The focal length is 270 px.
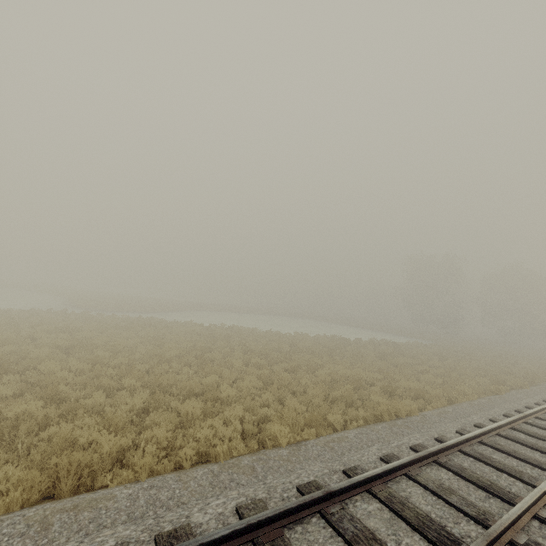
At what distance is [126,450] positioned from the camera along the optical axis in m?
5.66

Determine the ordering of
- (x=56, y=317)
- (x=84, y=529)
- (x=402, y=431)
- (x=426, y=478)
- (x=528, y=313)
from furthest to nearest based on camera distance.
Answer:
(x=528, y=313) > (x=56, y=317) > (x=402, y=431) > (x=426, y=478) > (x=84, y=529)

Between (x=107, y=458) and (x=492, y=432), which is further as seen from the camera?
(x=492, y=432)

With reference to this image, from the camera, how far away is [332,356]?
18.5 metres

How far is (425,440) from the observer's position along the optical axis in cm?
668

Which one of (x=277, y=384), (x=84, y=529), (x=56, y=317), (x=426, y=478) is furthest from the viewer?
(x=56, y=317)

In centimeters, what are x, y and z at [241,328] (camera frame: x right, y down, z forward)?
(-292, 524, 2559)

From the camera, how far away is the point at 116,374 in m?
9.71

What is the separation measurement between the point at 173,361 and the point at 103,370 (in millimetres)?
2986

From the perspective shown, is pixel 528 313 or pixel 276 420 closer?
pixel 276 420

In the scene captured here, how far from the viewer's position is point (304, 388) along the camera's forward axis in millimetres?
10859

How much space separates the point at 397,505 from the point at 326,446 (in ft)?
6.74

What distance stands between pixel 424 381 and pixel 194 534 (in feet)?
45.3

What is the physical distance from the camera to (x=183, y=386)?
29.2 ft

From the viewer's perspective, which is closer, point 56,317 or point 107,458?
point 107,458

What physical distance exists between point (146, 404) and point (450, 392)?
40.2 ft

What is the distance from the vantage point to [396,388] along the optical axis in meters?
11.1

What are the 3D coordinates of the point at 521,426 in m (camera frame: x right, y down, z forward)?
(7.37, 4.56, 8.09)

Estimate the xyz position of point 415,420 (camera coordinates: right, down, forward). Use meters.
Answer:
(4.28, 4.44, 8.23)

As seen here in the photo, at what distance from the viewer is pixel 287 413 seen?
7.29 m

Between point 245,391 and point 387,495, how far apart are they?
540 centimetres
